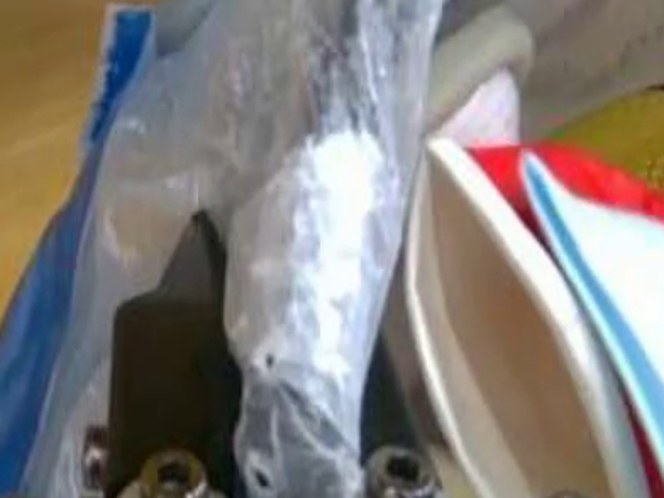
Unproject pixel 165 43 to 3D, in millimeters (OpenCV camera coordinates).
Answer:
(-33, -31, 161)

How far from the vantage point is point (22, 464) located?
15.1 centimetres

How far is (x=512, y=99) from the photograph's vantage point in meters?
0.182

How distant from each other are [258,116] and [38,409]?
0.065 meters

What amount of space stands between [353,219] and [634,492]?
0.067 meters

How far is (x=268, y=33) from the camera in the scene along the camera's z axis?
4.97 inches

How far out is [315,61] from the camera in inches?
4.61

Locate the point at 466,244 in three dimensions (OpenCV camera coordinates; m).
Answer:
(0.023, 0.000, 0.159)

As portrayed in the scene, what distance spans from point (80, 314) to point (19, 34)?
48.4 centimetres

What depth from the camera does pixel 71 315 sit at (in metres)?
0.151

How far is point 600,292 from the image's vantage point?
0.511ft

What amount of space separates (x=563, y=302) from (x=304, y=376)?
0.220 ft

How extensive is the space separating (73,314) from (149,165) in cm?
2.7

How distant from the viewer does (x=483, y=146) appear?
0.565ft

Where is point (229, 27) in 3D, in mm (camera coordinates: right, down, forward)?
(-17, -28, 138)

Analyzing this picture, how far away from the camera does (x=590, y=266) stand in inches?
6.21

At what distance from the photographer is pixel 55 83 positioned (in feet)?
1.834
